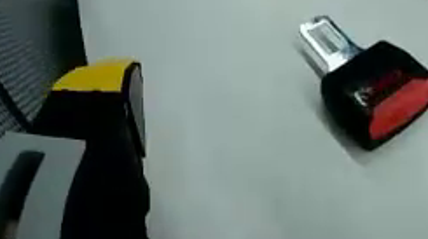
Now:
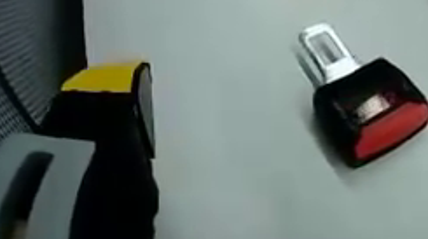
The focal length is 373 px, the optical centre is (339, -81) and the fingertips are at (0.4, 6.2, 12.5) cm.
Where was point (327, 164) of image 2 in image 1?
[341, 148]
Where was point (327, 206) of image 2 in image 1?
[342, 191]
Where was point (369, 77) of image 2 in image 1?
[373, 60]
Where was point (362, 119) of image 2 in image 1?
[373, 101]
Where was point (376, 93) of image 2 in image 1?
[382, 74]
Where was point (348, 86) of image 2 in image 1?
[354, 71]
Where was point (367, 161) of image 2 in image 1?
[382, 141]
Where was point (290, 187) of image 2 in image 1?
[306, 175]
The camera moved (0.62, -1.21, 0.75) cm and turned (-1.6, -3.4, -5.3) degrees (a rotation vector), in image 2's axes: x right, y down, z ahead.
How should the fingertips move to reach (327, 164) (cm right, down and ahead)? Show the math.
In image 1: (341, 148)
Lens distortion: too large to triangulate
Depth ≈ 16.6 cm
Right of the camera ≈ -0.6 cm
Down from the camera ≈ 13.0 cm
Offset = (right, down, depth) − fingertips = (-0.6, 13.0, 16.6) − (0.4, 6.2, 12.5) = (-1.0, 6.8, 4.1) cm
Would closing now pinch that exact spot? no
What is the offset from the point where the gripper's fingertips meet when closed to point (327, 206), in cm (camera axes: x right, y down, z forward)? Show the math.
In image 1: (342, 191)
Lens distortion: too large to triangulate
Depth ≈ 14.5 cm
Right of the camera ≈ -0.6 cm
Down from the camera ≈ 14.4 cm
Offset = (right, down, depth) − fingertips = (-0.6, 14.4, 14.5) − (0.4, 6.2, 12.5) = (-1.0, 8.2, 2.0) cm
Would closing now pinch that exact spot? no
